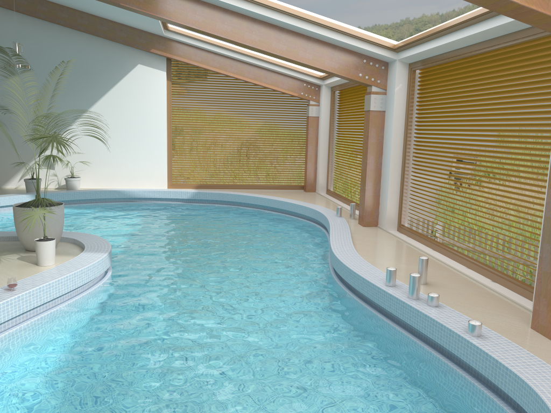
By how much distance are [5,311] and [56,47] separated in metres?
10.0

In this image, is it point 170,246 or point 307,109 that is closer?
point 170,246

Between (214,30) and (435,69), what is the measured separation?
3.77 m

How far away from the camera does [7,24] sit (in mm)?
12349

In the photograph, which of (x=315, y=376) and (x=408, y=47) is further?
(x=408, y=47)

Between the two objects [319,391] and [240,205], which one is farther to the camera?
[240,205]

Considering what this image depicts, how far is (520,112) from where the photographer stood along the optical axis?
5815 millimetres

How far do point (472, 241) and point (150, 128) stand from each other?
1084 centimetres

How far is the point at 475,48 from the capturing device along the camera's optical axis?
6.36 metres

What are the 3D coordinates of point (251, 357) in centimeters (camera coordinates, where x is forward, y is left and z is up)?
(434, 22, -137)

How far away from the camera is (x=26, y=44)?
12495 millimetres

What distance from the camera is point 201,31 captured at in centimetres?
817

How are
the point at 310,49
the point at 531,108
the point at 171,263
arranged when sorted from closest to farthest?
the point at 531,108 < the point at 171,263 < the point at 310,49

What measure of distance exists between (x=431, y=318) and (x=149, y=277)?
12.4ft

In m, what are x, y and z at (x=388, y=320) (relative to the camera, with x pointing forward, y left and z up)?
(5.28, -1.25, -1.26)

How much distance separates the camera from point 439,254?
722cm

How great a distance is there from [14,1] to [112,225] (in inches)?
267

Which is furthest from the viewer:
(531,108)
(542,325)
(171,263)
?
(171,263)

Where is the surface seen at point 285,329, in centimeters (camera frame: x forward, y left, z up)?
(498, -11, -128)

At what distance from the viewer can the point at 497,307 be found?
5069mm

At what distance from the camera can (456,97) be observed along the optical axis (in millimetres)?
7303

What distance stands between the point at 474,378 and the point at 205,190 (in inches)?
418

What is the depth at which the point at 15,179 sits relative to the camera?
12988 mm
